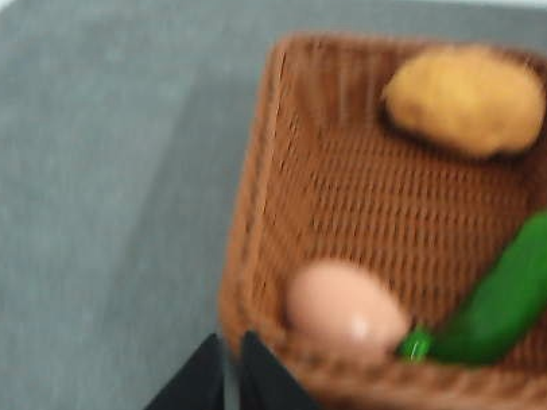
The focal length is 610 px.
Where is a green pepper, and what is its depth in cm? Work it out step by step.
Position in the image: (513, 283)
Endpoints: (486, 273), (534, 322)
Apparent span = √((534 − 486)² + (322 − 273)²) = 69 px
True span ≈ 2.8 cm
Depth = focal length × true span ÷ apparent span = 610 × 2.8 ÷ 69 = 24.8 cm
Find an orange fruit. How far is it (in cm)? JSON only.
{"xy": [465, 101], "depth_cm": 35.7}
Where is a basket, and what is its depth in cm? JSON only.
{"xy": [330, 176], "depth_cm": 37.7}
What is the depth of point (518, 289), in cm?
26.5
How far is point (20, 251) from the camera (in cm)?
32.2
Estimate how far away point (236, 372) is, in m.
0.261
